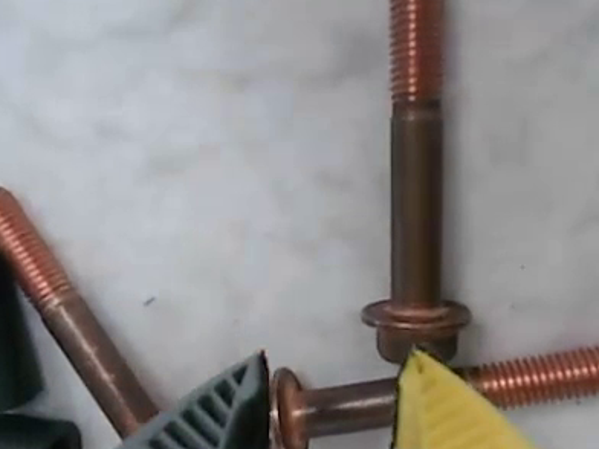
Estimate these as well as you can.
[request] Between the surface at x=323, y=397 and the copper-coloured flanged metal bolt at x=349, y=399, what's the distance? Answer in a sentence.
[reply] The 3D distance between the surface at x=323, y=397 and the copper-coloured flanged metal bolt at x=349, y=399 comes to 0.5 centimetres.
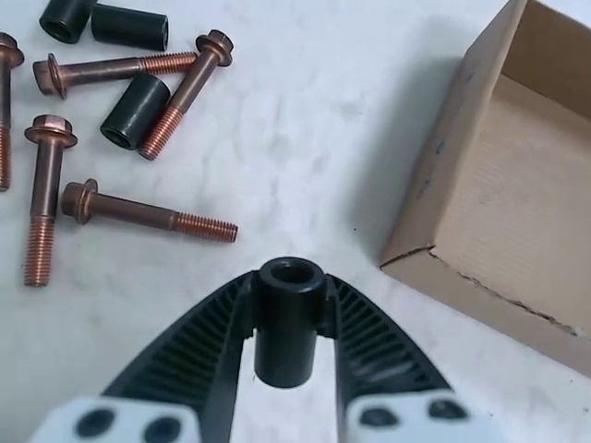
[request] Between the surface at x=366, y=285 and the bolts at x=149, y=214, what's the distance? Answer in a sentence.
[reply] The 3D distance between the surface at x=366, y=285 and the bolts at x=149, y=214 comes to 10.6 centimetres.
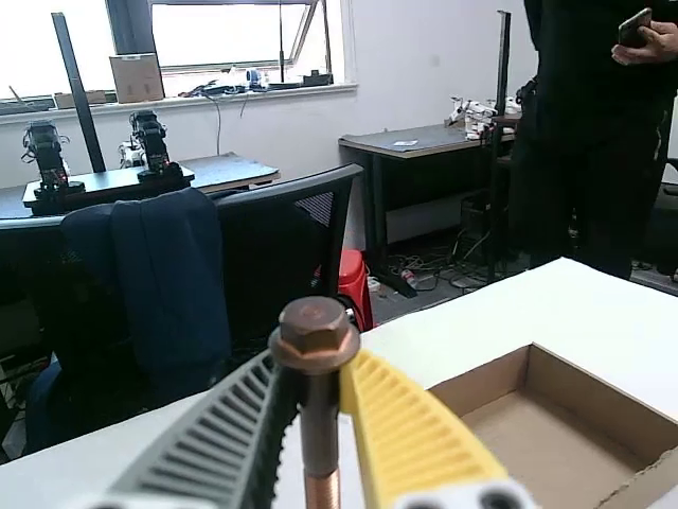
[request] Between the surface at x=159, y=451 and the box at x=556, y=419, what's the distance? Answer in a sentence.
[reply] The 3D distance between the surface at x=159, y=451 and the box at x=556, y=419 comes to 56.5 centimetres.
